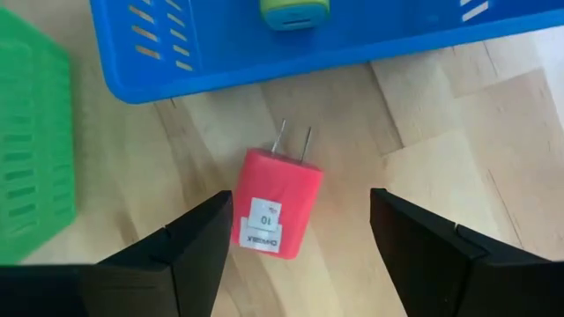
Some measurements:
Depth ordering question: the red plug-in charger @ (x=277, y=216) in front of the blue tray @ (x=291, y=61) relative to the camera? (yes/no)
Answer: No.
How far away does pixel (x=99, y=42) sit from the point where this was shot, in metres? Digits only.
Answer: 0.091
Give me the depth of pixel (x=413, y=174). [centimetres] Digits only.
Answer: 14.6
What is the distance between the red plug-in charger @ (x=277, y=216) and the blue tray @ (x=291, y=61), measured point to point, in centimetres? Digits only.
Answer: 6.2
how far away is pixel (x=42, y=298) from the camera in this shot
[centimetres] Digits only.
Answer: 3.5
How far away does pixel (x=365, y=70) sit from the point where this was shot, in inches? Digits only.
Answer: 5.7
